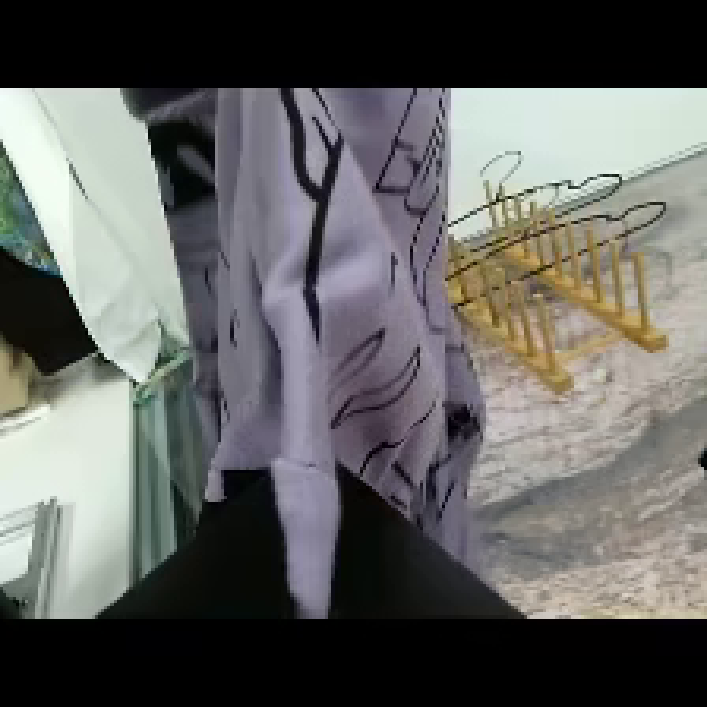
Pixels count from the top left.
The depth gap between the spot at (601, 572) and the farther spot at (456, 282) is 49.6cm.
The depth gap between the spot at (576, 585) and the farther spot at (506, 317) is 37.1cm.
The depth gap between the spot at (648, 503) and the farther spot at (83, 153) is 48.6cm.
